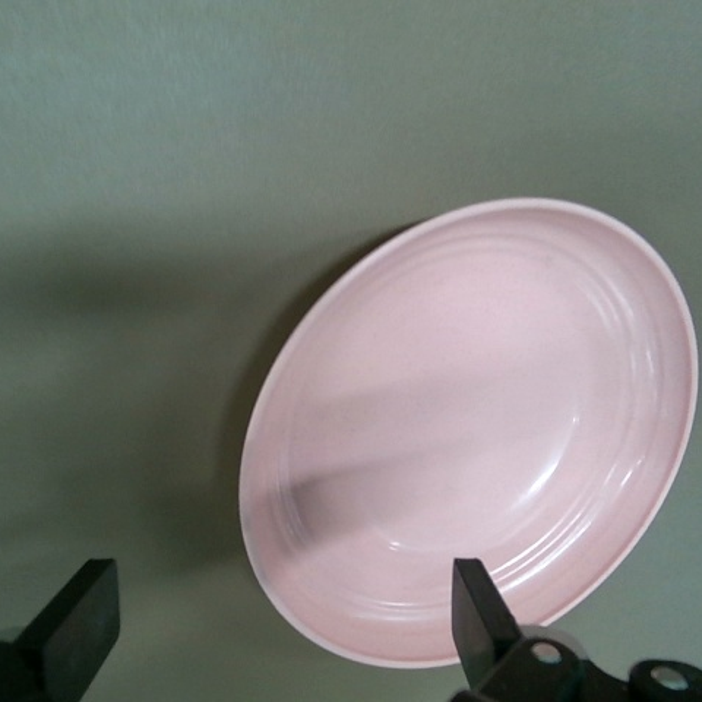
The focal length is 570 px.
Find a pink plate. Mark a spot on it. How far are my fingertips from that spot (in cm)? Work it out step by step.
Where the fingertips would meet: at (286, 571), depth ≈ 16.4 cm
Pink plate: at (481, 398), depth ≈ 23.4 cm
Ahead = object depth − fingertip depth = 23.4 − 16.4 = 7.0 cm
Right of the fingertips ≈ 7.6 cm
Down from the fingertips ≈ -4.5 cm
Straight-line distance = √(ahead² + right² + down²) = √(7.0² + 7.6² + (-4.5)²) = 11.3 cm
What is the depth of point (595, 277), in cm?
22.0
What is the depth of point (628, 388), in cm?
24.6
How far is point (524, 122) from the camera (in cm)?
20.5
